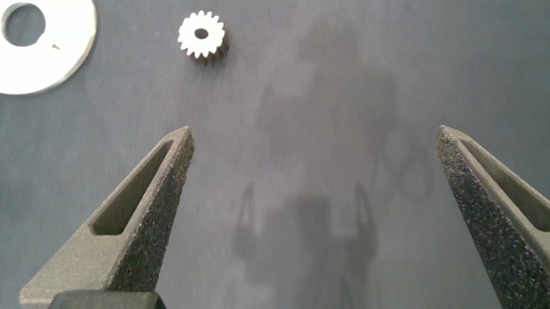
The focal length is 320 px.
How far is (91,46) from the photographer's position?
1.078 ft

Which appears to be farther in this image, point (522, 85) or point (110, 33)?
point (110, 33)

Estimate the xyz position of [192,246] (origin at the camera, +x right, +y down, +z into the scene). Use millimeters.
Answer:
(-77, 86, 302)

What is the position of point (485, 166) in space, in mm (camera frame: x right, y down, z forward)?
(68, 4, 101)

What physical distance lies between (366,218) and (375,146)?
6.7 cm

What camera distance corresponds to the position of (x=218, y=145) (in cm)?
31.1

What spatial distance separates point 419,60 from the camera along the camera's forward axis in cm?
30.7

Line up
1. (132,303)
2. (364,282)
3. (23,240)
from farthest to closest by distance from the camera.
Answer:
(23,240), (364,282), (132,303)

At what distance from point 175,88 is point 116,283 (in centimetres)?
27.4

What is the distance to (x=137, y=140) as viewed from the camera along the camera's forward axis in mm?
316

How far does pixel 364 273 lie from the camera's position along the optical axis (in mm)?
290

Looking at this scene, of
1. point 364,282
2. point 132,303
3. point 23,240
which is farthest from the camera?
point 23,240

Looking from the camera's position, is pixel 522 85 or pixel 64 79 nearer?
pixel 522 85

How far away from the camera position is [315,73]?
0.312 m

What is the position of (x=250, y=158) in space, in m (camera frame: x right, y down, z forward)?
(-0.023, 0.004, 0.307)

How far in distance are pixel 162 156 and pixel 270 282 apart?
8.69 inches

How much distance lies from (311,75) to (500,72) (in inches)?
7.20

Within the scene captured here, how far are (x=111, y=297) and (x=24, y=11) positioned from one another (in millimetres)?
393

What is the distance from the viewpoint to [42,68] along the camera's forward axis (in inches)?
12.63

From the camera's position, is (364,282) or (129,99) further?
(129,99)

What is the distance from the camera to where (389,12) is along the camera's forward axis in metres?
0.314

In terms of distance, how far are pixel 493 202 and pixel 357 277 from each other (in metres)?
0.227

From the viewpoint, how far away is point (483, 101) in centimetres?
30.0
